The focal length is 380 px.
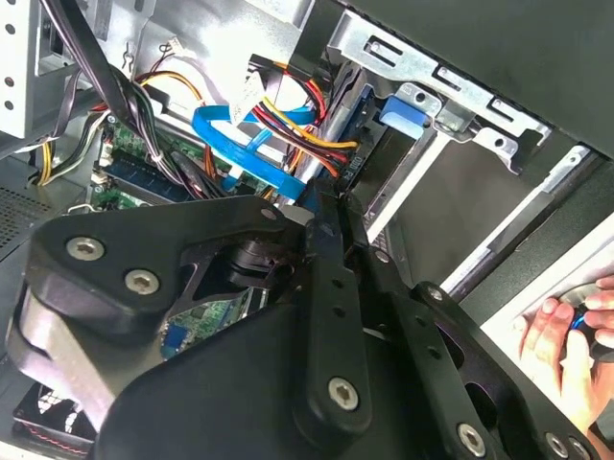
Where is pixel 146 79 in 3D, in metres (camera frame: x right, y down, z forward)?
(-0.116, -0.109, 0.275)

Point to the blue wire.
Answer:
(251,144)

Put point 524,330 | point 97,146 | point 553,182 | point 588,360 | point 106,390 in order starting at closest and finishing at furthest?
point 106,390 < point 553,182 < point 97,146 < point 588,360 < point 524,330

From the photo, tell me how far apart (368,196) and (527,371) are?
347 millimetres

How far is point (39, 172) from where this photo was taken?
344 mm

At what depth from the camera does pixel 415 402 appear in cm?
7.3

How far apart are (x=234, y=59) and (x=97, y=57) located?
131mm

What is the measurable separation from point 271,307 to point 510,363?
0.065m

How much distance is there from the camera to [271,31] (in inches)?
10.73

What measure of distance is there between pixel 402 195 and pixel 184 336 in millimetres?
357

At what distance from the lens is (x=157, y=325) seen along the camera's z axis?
0.069m

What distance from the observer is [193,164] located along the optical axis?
263 mm

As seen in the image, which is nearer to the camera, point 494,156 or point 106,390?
point 106,390

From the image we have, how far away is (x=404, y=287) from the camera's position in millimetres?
117

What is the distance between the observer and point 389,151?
0.512 feet

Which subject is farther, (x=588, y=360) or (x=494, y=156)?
(x=588, y=360)

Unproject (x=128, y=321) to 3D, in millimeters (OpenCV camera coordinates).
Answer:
(-30, 16, 64)

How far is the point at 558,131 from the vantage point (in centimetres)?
13.0
